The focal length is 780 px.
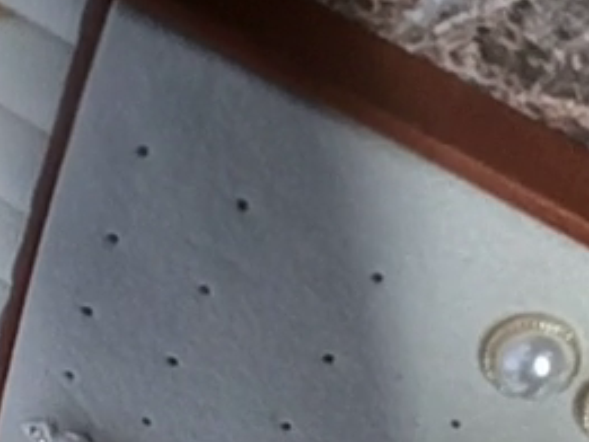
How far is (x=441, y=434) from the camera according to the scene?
99 mm

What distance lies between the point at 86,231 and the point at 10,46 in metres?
0.03

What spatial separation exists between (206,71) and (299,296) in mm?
30

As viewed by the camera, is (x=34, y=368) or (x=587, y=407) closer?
(x=587, y=407)

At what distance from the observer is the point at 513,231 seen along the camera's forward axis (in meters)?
0.08

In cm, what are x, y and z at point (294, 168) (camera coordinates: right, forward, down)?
(0.0, 8.9, -0.6)

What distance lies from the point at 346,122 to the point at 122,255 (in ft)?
0.12

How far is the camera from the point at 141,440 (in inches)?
4.63

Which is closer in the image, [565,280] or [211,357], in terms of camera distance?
[565,280]

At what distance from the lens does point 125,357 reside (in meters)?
0.11

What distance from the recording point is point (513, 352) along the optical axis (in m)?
0.09

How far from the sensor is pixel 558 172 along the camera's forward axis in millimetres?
90

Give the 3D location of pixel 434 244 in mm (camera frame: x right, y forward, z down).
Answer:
(16, 88, 3)

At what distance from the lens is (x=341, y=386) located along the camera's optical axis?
10.1 centimetres

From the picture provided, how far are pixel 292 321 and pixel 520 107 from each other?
0.04 meters

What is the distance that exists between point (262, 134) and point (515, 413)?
4.7 centimetres

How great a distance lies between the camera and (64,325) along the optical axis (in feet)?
0.37

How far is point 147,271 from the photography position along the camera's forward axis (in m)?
0.10

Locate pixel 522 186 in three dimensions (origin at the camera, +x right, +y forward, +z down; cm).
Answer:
(2.5, 8.3, -0.4)
